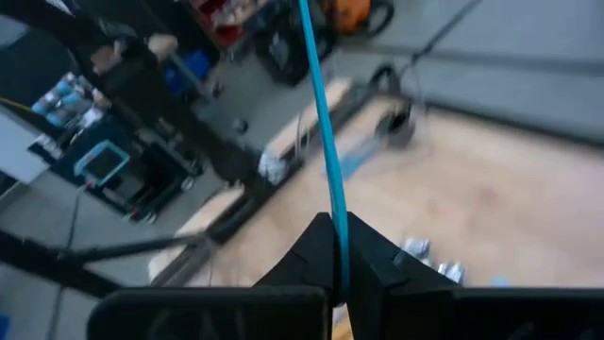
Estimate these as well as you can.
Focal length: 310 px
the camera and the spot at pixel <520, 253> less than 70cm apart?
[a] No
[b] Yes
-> [b] Yes
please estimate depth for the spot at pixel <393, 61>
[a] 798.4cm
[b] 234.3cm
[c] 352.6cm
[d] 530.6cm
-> [b] 234.3cm
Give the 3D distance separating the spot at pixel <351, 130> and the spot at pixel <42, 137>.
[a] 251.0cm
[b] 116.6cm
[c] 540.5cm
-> [a] 251.0cm
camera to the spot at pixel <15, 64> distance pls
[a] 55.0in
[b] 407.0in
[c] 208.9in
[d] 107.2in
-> [d] 107.2in
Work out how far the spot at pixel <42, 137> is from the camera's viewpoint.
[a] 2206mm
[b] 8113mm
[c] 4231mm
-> [a] 2206mm
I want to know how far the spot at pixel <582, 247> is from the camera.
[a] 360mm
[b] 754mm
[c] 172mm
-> [a] 360mm
